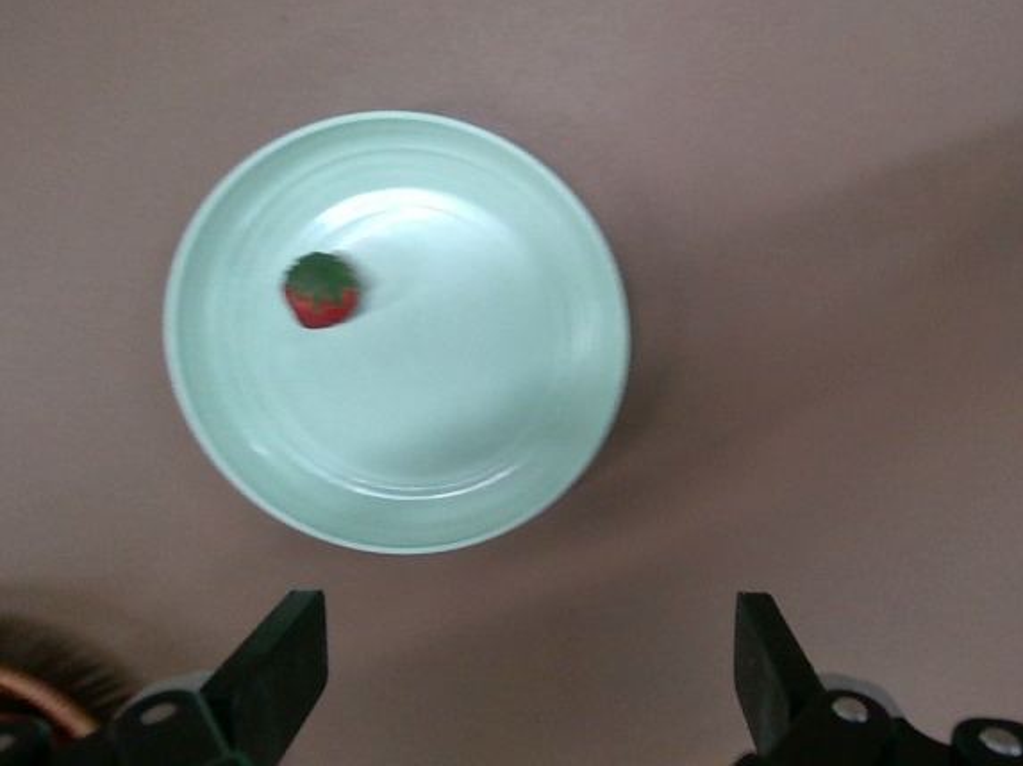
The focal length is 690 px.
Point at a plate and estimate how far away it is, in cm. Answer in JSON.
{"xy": [474, 381], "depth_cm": 32.4}
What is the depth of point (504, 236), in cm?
31.2
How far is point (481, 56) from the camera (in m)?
0.303
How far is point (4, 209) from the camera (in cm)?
30.2
